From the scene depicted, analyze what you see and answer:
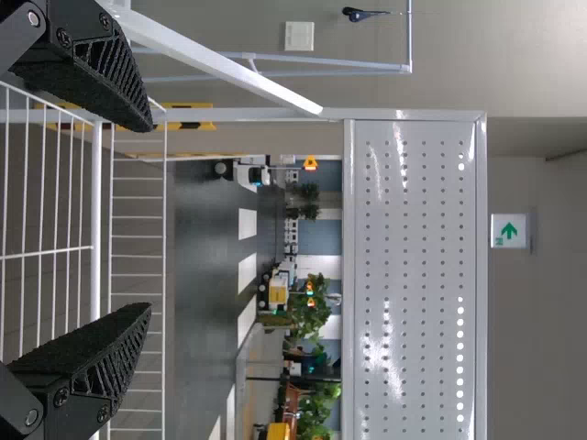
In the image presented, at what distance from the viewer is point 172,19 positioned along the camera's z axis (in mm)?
1545

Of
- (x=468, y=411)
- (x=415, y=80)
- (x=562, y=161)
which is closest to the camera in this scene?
(x=468, y=411)

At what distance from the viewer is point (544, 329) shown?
7.315ft

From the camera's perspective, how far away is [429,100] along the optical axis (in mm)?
1464

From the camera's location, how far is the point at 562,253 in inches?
81.75

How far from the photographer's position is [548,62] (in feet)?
4.704

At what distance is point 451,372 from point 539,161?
2304 millimetres

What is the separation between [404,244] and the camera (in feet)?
1.577

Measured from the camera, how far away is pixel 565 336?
6.763 feet

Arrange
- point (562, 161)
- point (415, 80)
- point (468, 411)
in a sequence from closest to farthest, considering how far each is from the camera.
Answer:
point (468, 411)
point (415, 80)
point (562, 161)

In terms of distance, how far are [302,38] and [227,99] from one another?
39.9 cm

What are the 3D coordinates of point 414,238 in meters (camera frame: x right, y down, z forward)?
(0.162, 0.030, 0.481)

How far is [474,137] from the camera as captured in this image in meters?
0.481

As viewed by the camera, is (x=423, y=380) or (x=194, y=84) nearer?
(x=423, y=380)

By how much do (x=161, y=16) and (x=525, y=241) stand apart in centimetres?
247.1

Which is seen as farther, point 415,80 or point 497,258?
point 497,258

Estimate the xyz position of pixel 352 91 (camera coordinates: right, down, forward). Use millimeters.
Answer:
(247, -518, 1486)

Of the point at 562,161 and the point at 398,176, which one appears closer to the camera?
the point at 398,176

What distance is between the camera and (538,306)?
2.276 meters

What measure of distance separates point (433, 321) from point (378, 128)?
0.881 ft

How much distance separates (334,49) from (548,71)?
34.10 inches

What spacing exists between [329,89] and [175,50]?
1.288m

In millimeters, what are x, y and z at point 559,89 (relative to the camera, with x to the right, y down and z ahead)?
(1072, -511, 1431)
